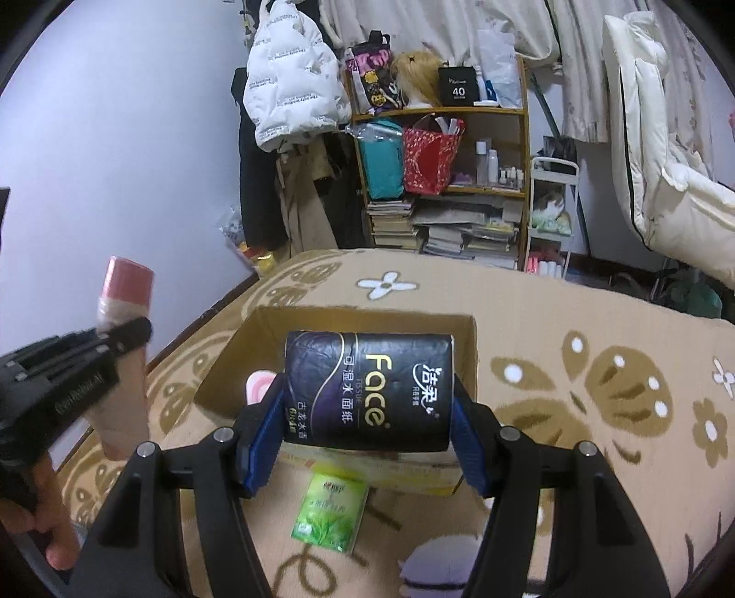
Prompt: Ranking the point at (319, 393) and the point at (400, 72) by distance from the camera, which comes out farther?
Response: the point at (400, 72)

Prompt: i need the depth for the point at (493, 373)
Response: approx. 0.326m

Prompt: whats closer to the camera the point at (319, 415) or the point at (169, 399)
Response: the point at (319, 415)

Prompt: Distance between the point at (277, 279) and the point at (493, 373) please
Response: approx. 0.500m

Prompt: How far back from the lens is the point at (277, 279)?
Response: approx. 0.633m

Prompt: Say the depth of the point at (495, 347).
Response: approx. 0.359m

